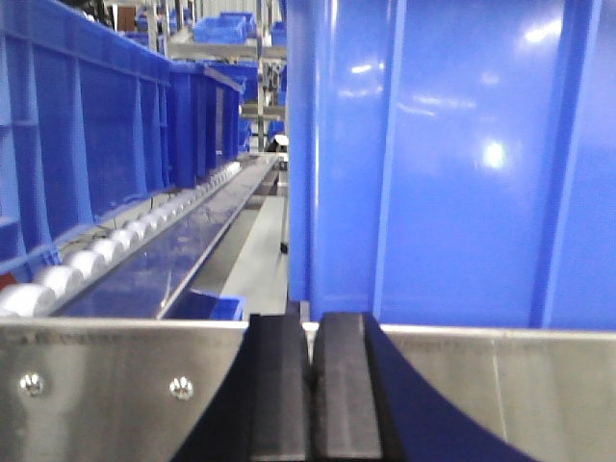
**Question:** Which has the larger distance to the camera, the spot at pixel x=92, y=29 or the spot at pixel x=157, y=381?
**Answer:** The spot at pixel x=92, y=29

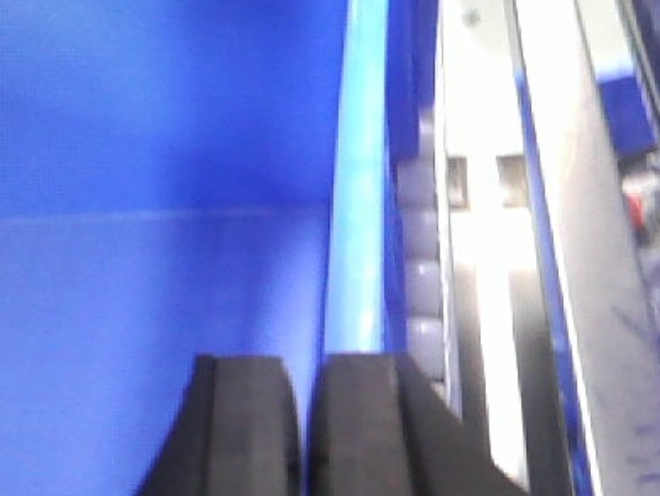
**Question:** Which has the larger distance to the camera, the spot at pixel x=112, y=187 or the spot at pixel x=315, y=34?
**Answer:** The spot at pixel x=112, y=187

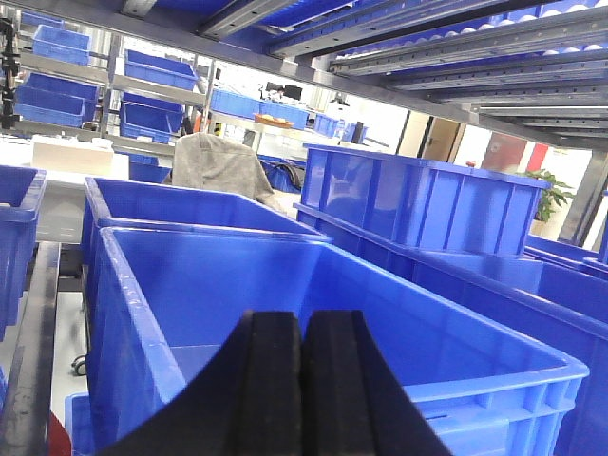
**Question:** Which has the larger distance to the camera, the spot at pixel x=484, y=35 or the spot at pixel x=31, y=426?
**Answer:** The spot at pixel x=484, y=35

